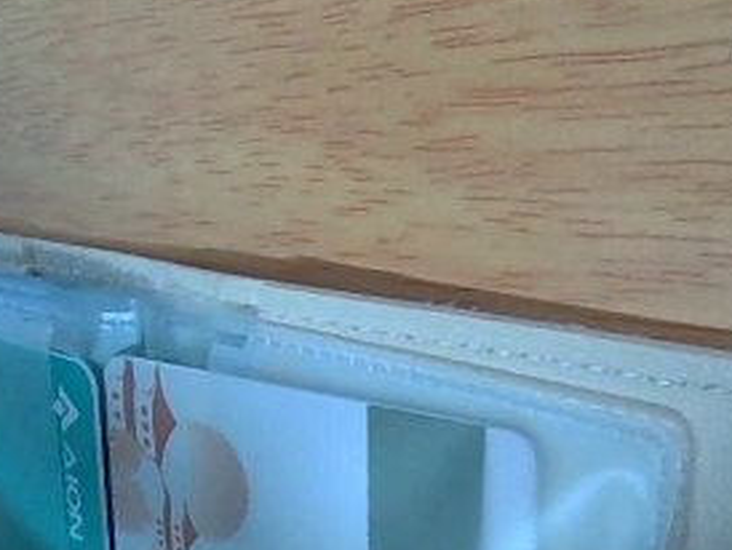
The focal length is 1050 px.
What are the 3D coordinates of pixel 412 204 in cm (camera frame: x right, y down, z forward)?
(0.4, -0.6, 9.6)

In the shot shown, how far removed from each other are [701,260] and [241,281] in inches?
1.94

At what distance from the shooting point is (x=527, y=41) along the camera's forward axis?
8.6 cm

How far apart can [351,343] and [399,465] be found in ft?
0.042

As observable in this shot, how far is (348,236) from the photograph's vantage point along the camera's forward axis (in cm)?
10.2

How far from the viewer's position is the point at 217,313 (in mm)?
112

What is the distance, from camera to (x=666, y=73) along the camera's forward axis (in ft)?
0.258

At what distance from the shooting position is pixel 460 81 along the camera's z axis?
9.1cm

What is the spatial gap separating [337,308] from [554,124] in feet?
0.093

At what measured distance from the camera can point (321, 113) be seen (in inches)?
4.03

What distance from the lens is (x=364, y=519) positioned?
0.320ft

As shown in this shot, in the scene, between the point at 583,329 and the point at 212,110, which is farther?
the point at 212,110

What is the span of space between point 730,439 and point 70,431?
7.6 cm

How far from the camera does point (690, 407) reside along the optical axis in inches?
3.08

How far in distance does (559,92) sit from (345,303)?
0.029 metres

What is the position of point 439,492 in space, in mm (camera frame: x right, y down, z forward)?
(7, 19, 92)

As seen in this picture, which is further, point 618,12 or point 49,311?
point 49,311

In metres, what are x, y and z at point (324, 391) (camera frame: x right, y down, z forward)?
(-0.004, 0.011, 0.101)

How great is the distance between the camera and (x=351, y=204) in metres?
0.102
